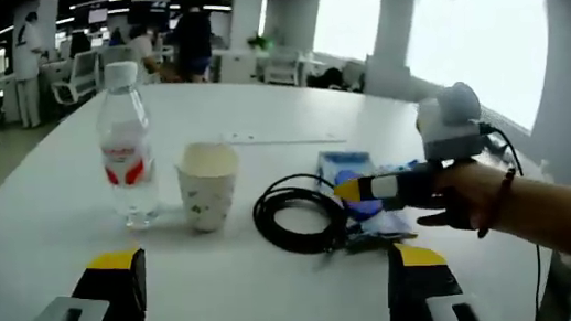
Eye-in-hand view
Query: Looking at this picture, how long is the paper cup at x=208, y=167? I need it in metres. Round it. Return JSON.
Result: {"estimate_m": 0.10}
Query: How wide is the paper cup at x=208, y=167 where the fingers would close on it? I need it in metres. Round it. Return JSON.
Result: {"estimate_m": 0.05}
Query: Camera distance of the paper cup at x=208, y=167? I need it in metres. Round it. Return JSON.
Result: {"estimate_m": 0.26}
